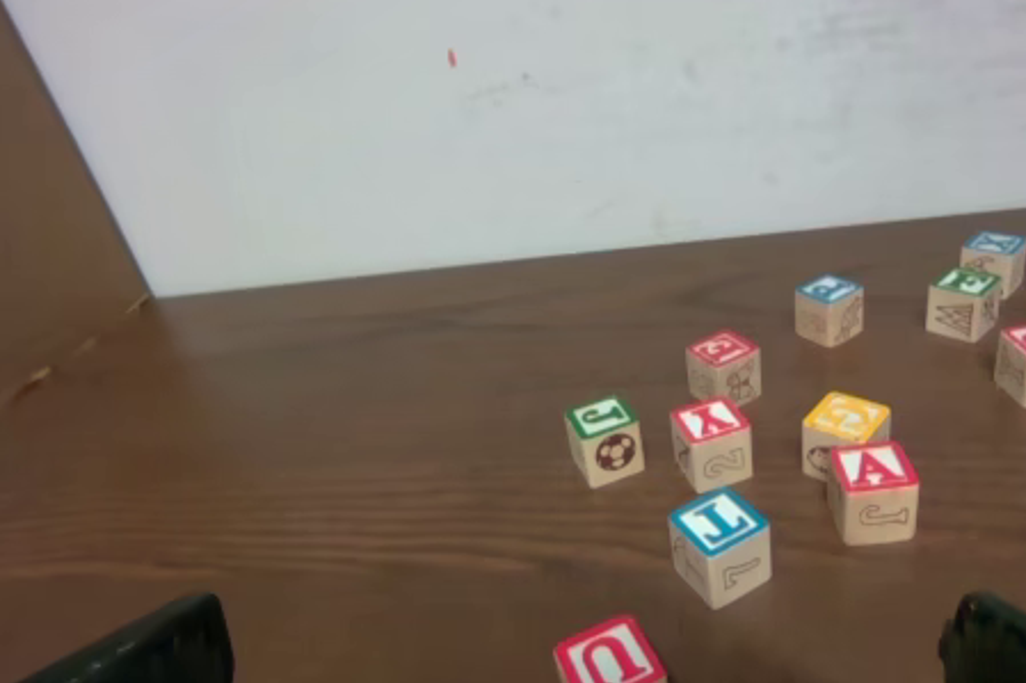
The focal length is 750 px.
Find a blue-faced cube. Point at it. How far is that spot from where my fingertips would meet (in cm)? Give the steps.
Where the fingertips would meet: pixel (573, 636), depth ~ 9.5 cm
Blue-faced cube: pixel (832, 295), depth ~ 43.4 cm
Forward = object depth - fingertip depth = 43.4 - 9.5 = 33.9 cm
Right of the fingertips ~ 14.8 cm
Down from the fingertips ~ -7.9 cm
Straight-line distance = sqrt(forward**2 + right**2 + down**2) = sqrt(33.9**2 + 14.8**2 + (-7.9)**2) = 37.8 cm
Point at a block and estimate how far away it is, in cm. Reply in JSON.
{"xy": [608, 668], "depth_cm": 24.8}
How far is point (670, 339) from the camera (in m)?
0.483
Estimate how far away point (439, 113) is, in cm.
58.8
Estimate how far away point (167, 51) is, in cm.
59.4
